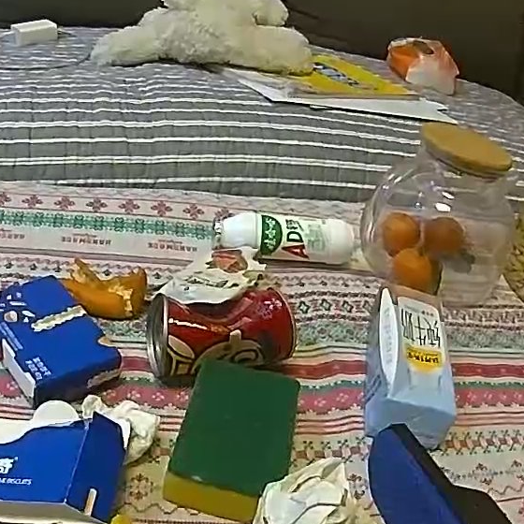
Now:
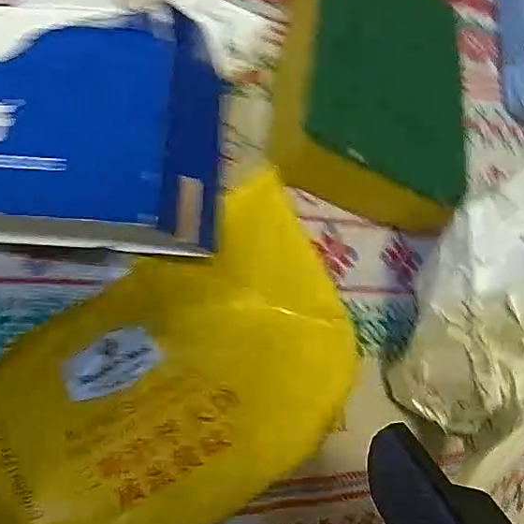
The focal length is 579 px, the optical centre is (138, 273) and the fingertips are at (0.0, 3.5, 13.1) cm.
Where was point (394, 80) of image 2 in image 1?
[235, 436]
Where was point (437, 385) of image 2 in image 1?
out of view
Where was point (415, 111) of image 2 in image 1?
[251, 452]
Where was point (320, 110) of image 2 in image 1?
[179, 459]
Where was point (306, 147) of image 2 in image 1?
[173, 480]
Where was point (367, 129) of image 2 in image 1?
[210, 466]
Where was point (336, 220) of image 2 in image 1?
[210, 523]
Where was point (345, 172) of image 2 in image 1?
[197, 490]
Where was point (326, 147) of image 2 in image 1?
[183, 478]
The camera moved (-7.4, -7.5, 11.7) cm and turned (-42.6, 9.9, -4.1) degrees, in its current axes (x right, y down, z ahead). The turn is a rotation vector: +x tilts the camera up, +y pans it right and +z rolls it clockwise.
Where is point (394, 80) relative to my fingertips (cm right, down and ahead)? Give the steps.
Match in image 1: (235, 436)
Lens distortion: too large to triangulate
Estimated depth ~ 15.0 cm
Right of the camera ~ 7.5 cm
Down from the camera ~ -5.6 cm
Offset = (right, down, depth) - fingertips = (7.5, -5.6, 15.0) - (0.0, 3.5, 13.1) = (7.5, -9.1, 1.9) cm
Would closing now pinch that exact spot? no
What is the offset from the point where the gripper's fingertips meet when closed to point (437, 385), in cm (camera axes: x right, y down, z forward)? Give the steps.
Match in image 1: out of view, so can't triangulate
Estimated depth ~ 14.1 cm
Right of the camera ~ 8.2 cm
Down from the camera ~ 3.1 cm
Offset = (right, down, depth) - fingertips = (8.2, 3.1, 14.1) - (0.0, 3.5, 13.1) = (8.2, -0.4, 1.0) cm
Would closing now pinch that exact spot? no
